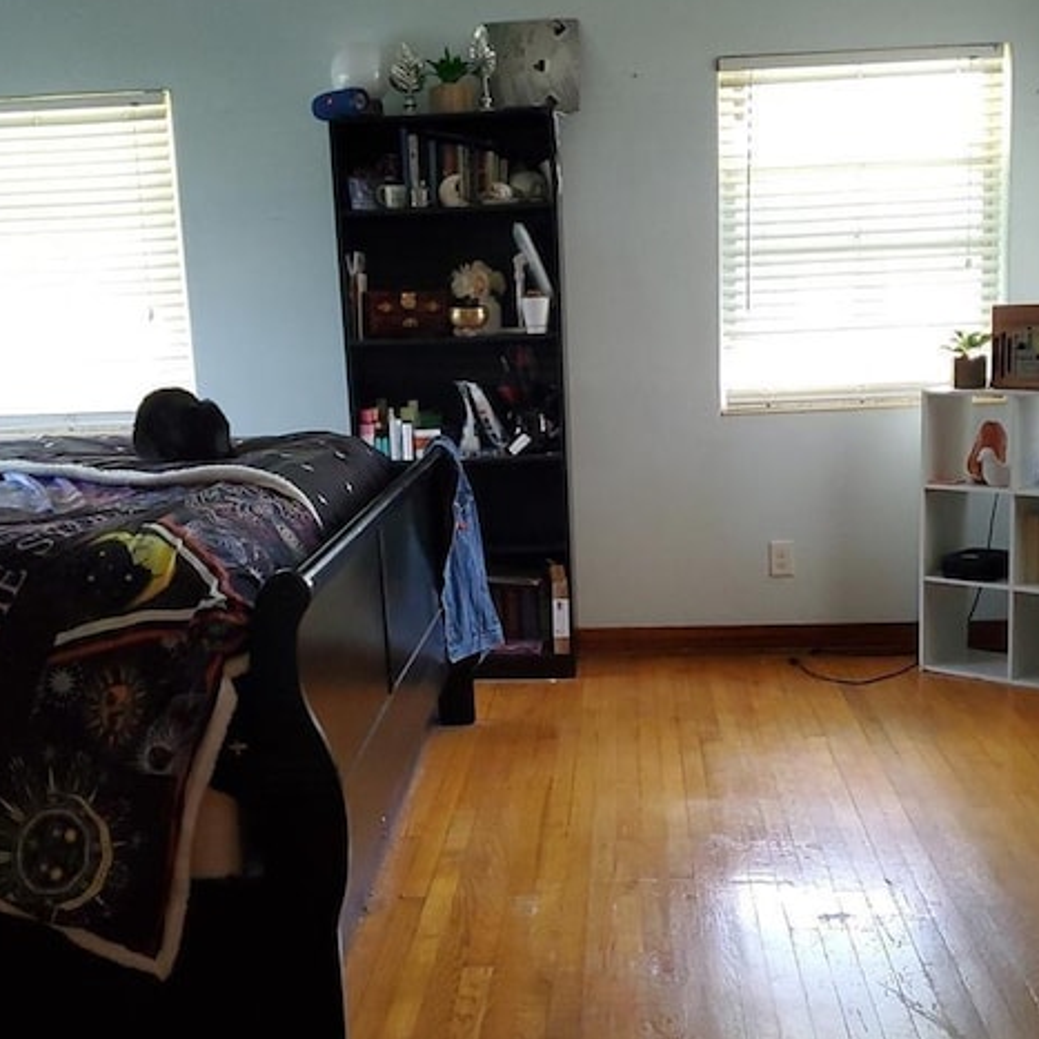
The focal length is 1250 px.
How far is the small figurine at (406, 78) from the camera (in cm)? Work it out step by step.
Endpoints: (406, 44), (406, 112)
True span ≈ 21.5 cm
Apparent span = 112 - 44 = 68 px
Depth = focal length * true span / apparent span = 1250 * 21.5 / 68 = 395.2 cm
